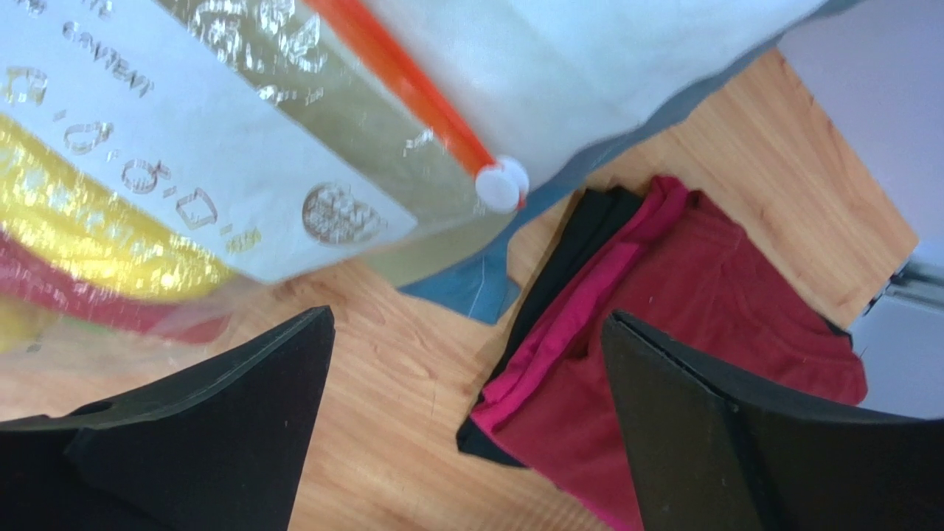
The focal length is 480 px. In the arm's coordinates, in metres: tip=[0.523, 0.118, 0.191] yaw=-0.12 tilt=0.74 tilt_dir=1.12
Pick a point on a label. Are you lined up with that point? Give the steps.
Label: at (122, 93)
Where the gripper would land if it went straight down: (410, 261)
Error right in the image ≈ -0.092 m
Error up in the image ≈ 0.068 m
Image right, in the arm's axes = (cos(yaw), sin(yaw)) = (cos(-0.12), sin(-0.12)) = (0.993, -0.120)
Image up, in the arm's axes = (-sin(yaw), cos(yaw)) = (0.120, 0.993)
Move = error right × image right + error up × image up = -0.092 × (0.993, -0.120) + 0.068 × (0.120, 0.993) = (-0.083, 0.079) m
New position = tip + move = (0.523, 0.118) + (-0.083, 0.079) = (0.440, 0.197) m
Length of the move = √((-0.083)² + 0.079²) = 0.115 m
Lined up (within 0.02 m)? 0.115 ≥ 0.02, so no
